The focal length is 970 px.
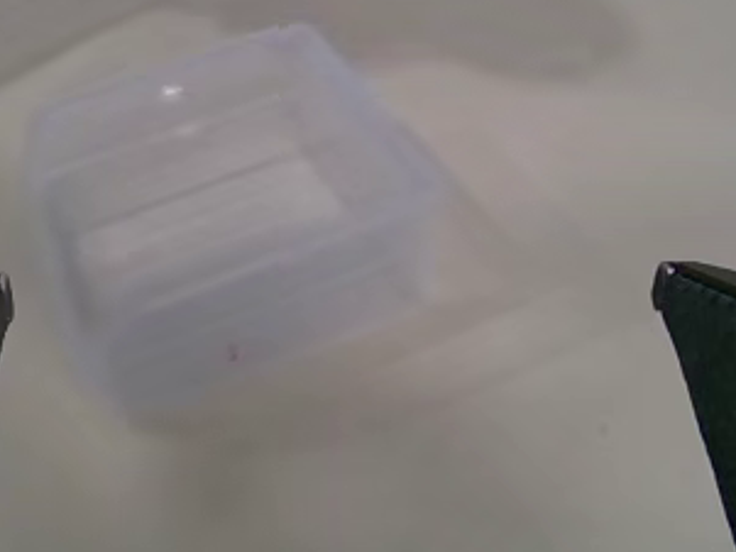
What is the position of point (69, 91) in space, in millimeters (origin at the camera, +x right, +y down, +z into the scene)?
(-120, -74, 374)

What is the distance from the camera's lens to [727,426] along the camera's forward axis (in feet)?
0.310

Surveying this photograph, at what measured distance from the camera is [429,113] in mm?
346

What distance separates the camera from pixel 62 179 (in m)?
0.334

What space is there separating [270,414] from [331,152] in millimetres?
110

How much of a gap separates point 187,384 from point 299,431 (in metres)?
0.035

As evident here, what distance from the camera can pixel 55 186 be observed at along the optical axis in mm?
331

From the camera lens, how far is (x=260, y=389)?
0.869 ft

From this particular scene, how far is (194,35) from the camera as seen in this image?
0.398 metres

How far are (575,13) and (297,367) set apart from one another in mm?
204

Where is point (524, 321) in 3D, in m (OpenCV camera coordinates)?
(0.043, 0.012, 0.277)

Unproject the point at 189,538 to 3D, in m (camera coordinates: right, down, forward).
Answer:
(-0.043, 0.063, 0.234)

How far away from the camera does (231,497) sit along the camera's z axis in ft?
0.793

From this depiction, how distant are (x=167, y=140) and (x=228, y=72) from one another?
1.79 inches

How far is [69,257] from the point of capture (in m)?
0.305

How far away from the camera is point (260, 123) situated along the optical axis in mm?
349
